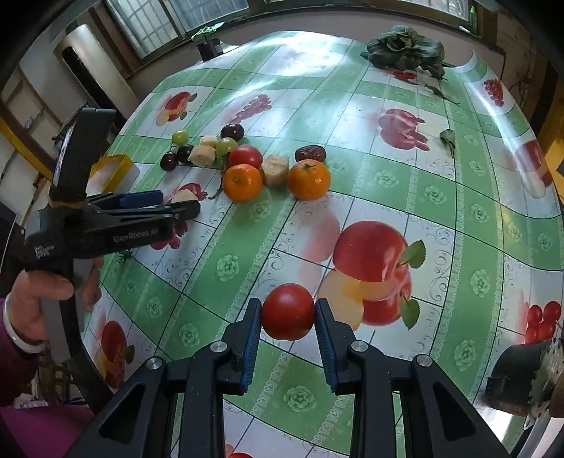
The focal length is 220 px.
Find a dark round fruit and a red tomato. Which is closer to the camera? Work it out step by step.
Dark round fruit: at (233, 131), depth ~ 22.6 cm
Red tomato: at (288, 310), depth ~ 10.5 cm
Compare the depths: 10.5 < 22.6
Answer: red tomato
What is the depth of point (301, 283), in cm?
16.0
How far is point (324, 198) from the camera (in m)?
0.185
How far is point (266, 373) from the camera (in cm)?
13.8
